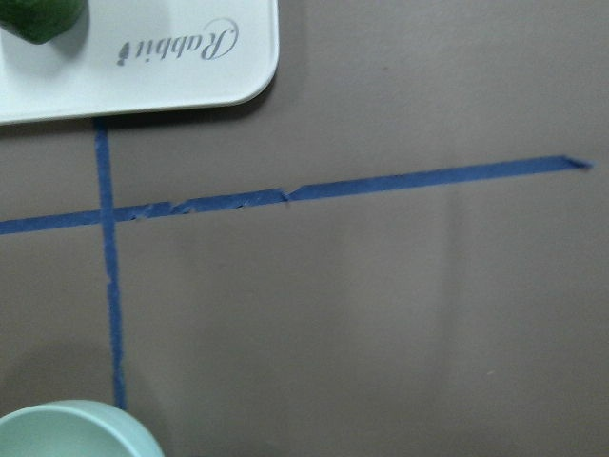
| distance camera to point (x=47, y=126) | 323 millimeters. |
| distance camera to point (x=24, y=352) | 324 millimeters. |
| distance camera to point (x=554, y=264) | 286 millimeters. |
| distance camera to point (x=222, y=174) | 309 millimeters. |
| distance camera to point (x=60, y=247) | 322 millimeters. |
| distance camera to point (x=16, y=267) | 326 millimeters. |
